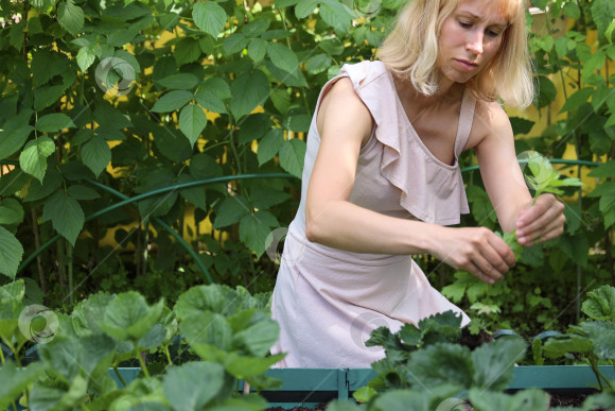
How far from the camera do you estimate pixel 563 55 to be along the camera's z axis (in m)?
2.43

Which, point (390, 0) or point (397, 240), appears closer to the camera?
point (397, 240)

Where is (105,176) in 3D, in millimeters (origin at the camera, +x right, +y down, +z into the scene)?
(-698, -100, 2774)

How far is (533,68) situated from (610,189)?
46 cm

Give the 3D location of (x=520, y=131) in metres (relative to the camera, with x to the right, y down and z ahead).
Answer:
(0.75, -0.26, 2.74)

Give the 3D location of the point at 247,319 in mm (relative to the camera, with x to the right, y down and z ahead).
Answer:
(-68, 130, 916)

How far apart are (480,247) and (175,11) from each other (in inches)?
60.1

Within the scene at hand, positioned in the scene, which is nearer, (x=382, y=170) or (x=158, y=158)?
(x=382, y=170)

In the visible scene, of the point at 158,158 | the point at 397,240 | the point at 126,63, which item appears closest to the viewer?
the point at 397,240

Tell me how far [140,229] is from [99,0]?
0.98 m

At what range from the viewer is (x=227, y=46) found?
2243 mm

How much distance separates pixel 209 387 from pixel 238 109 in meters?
1.59

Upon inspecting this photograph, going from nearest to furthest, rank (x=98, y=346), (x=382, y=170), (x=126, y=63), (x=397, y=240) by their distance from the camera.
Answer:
(x=98, y=346) → (x=397, y=240) → (x=382, y=170) → (x=126, y=63)

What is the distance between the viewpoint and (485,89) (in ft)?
6.28

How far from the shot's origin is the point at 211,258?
2865 millimetres

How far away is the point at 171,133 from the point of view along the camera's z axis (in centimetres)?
266

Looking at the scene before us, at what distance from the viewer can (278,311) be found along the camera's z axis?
6.59 feet

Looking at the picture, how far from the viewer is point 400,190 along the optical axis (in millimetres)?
1863

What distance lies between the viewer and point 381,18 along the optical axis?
2.50m

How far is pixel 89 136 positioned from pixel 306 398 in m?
1.37

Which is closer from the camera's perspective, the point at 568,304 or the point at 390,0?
the point at 390,0

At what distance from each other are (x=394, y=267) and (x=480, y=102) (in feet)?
1.50

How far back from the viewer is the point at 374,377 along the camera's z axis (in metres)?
1.17
